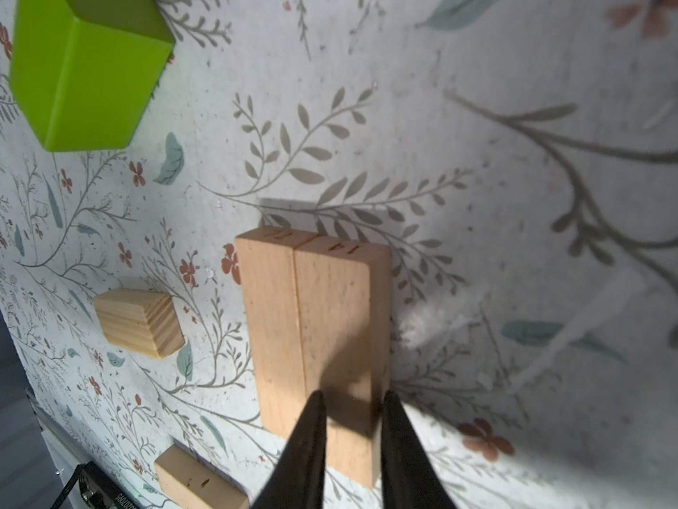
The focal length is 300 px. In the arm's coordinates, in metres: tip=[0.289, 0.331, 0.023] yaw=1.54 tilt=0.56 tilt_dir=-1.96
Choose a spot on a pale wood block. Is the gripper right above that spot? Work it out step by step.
Pale wood block: pixel (193, 485)
Where the gripper would land: (350, 406)
Offset right in the image ≈ -0.114 m
Offset up in the image ≈ -0.115 m
Image right, in the arm's axes = (cos(yaw), sin(yaw)) = (cos(1.54), sin(1.54)) = (0.031, 1.000)
Image up, in the arm's axes = (-sin(yaw), cos(yaw)) = (-1.000, 0.031)
Move = offset right × image right + offset up × image up = -0.114 × (0.031, 1.000) + (-0.115) × (-1.000, 0.031) = (0.111, -0.118) m
New position = tip + move = (0.289, 0.331) + (0.111, -0.118) = (0.400, 0.213) m
Length of the move = √(0.111² + (-0.118)²) = 0.162 m
Lined up (within 0.02 m)? 0.162 ≥ 0.02, so no
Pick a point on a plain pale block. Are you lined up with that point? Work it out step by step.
Plain pale block: pixel (343, 270)
Where the gripper would land: (350, 406)
Offset right in the image ≈ 0.000 m
Offset up in the image ≈ 0.045 m
Image right, in the arm's axes = (cos(yaw), sin(yaw)) = (cos(1.54), sin(1.54)) = (0.031, 1.000)
Image up, in the arm's axes = (-sin(yaw), cos(yaw)) = (-1.000, 0.031)
Move = offset right × image right + offset up × image up = 0.000 × (0.031, 1.000) + 0.045 × (-1.000, 0.031) = (-0.045, 0.001) m
New position = tip + move = (0.289, 0.331) + (-0.045, 0.001) = (0.244, 0.332) m
Length of the move = √((-0.045)² + 0.001²) = 0.045 m
Lined up (within 0.02 m)? 0.045 ≥ 0.02, so no
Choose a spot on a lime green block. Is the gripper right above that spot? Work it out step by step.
Lime green block: pixel (93, 41)
Where the gripper would land: (350, 406)
Offset right in the image ≈ -0.079 m
Offset up in the image ≈ 0.103 m
Image right, in the arm's axes = (cos(yaw), sin(yaw)) = (cos(1.54), sin(1.54)) = (0.031, 1.000)
Image up, in the arm's axes = (-sin(yaw), cos(yaw)) = (-1.000, 0.031)
Move = offset right × image right + offset up × image up = -0.079 × (0.031, 1.000) + 0.103 × (-1.000, 0.031) = (-0.105, -0.076) m
New position = tip + move = (0.289, 0.331) + (-0.105, -0.076) = (0.184, 0.255) m
Length of the move = √((-0.105)² + (-0.076)²) = 0.130 m
Lined up (within 0.02 m)? 0.130 ≥ 0.02, so no
